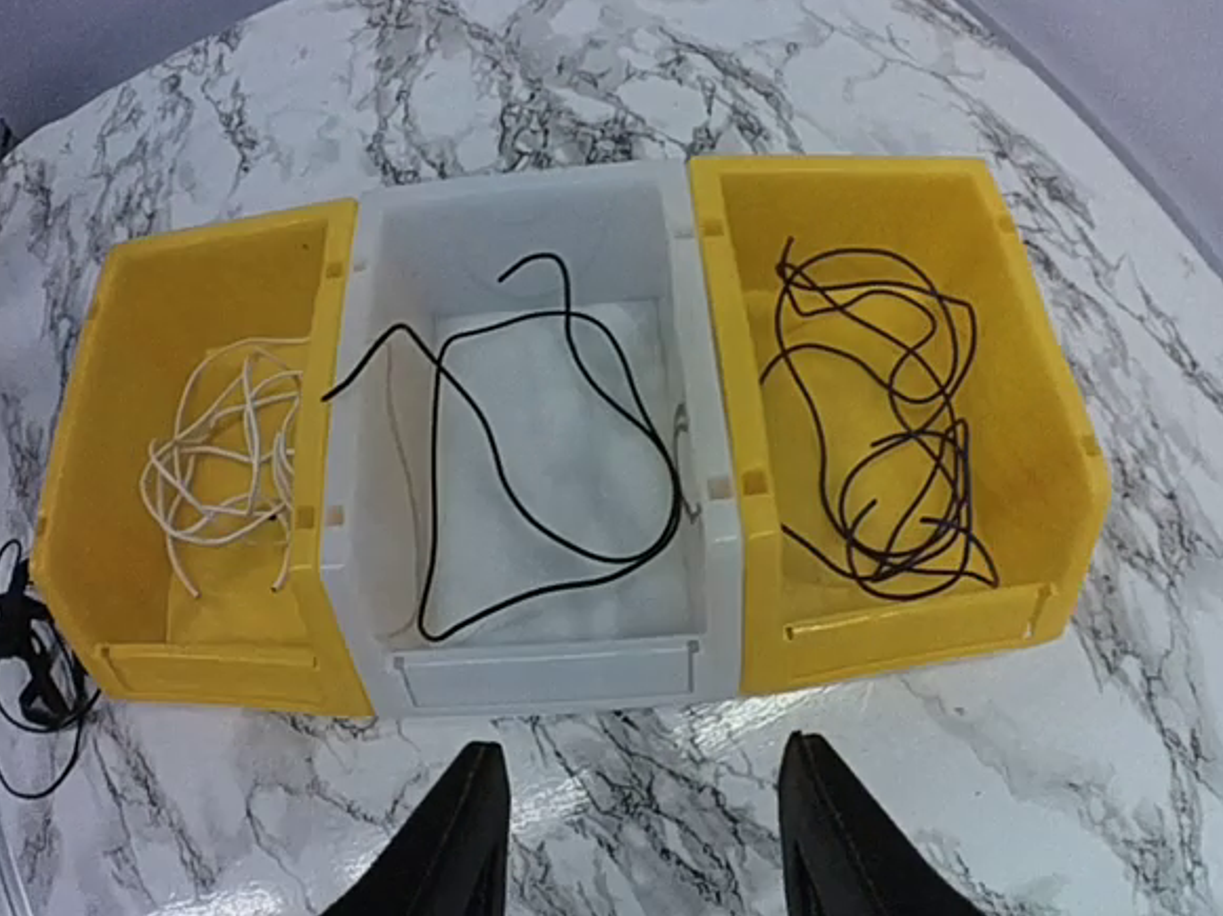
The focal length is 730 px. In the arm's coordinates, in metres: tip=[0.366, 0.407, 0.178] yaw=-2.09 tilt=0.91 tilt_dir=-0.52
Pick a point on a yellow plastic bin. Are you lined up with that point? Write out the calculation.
Yellow plastic bin: pixel (935, 211)
Going straight down, the gripper lands at: (644, 755)
Gap right in the image ≈ 0.113 m
Gap up in the image ≈ 0.185 m
Image right, in the arm's axes = (cos(yaw), sin(yaw)) = (cos(-2.09), sin(-2.09)) = (-0.496, -0.868)
Image up, in the arm's axes = (-sin(yaw), cos(yaw)) = (0.868, -0.496)
Move = gap right × image right + gap up × image up = 0.113 × (-0.496, -0.868) + 0.185 × (0.868, -0.496) = (0.105, -0.190) m
Goal = tip + move = (0.366, 0.407) + (0.105, -0.190) = (0.471, 0.217) m
Length of the move = √(0.105² + (-0.190)²) = 0.217 m
Lined up (within 0.02 m)? 0.217 ≥ 0.02, so no
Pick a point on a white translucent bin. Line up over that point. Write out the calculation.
White translucent bin: pixel (640, 618)
Going straight down, the gripper lands at: (644, 755)
Gap right in the image ≈ -0.001 m
Gap up in the image ≈ 0.050 m
Image right, in the arm's axes = (cos(yaw), sin(yaw)) = (cos(-2.09), sin(-2.09)) = (-0.496, -0.868)
Image up, in the arm's axes = (-sin(yaw), cos(yaw)) = (0.868, -0.496)
Move = gap right × image right + gap up × image up = -0.001 × (-0.496, -0.868) + 0.050 × (0.868, -0.496) = (0.044, -0.024) m
Goal = tip + move = (0.366, 0.407) + (0.044, -0.024) = (0.410, 0.383) m
Length of the move = √(0.044² + (-0.024)²) = 0.050 m
Lined up to begin with (within 0.02 m)? 0.050 ≥ 0.02, so no
